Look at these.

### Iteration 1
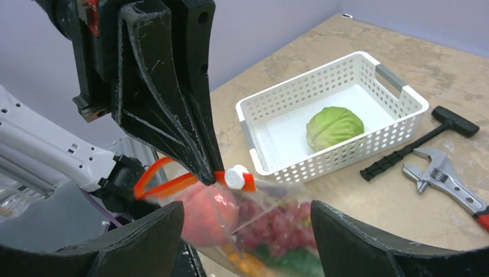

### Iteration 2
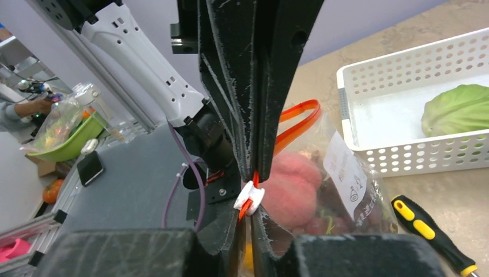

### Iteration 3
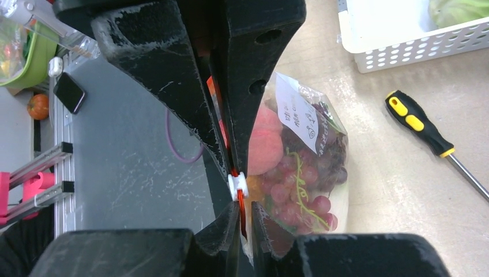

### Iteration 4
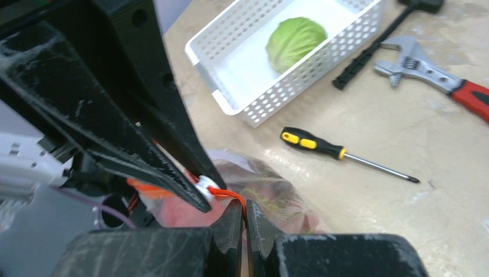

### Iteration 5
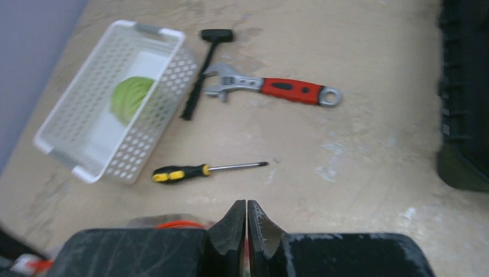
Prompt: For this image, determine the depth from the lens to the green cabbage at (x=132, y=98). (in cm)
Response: Somewhere near 42.7 centimeters.

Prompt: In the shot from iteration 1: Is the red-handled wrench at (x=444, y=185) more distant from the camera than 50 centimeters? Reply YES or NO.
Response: NO

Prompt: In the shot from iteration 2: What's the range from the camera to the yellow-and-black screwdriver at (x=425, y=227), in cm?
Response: I'd estimate 28.7 centimeters.

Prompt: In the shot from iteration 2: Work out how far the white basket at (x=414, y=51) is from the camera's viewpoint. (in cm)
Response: Its depth is about 42.2 centimeters.

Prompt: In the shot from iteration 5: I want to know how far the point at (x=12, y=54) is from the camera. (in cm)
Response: It's about 62.7 centimeters away.

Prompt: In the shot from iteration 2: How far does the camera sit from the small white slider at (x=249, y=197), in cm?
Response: About 12.2 centimeters from the camera.

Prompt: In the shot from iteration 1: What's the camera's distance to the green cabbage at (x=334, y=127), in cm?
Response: The camera is 42.1 centimeters from the green cabbage at (x=334, y=127).

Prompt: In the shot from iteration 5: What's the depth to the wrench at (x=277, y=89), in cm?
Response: About 41.9 centimeters from the camera.

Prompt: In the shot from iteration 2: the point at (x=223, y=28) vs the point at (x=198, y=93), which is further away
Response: My answer is the point at (x=198, y=93).

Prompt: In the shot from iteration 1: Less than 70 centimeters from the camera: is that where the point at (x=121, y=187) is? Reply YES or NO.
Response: YES

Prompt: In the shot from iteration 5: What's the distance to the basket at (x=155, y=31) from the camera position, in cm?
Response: Estimated at 47.0 centimeters.

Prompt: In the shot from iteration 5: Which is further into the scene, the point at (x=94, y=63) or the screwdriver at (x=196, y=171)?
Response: The point at (x=94, y=63), I'd say.

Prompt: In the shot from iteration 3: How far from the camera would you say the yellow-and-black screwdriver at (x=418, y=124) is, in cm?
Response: I'd estimate 31.3 centimeters.

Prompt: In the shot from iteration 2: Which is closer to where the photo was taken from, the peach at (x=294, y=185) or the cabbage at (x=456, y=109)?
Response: The peach is closer.

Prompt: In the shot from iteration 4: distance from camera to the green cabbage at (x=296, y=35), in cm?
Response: It's 37.8 centimeters away.

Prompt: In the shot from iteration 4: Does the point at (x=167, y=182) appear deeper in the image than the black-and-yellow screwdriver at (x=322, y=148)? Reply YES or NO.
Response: NO

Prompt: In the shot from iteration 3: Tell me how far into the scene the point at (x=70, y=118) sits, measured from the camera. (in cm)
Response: Close to 71.0 centimeters.

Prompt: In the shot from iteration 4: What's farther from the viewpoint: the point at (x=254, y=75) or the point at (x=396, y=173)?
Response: The point at (x=254, y=75) is further.

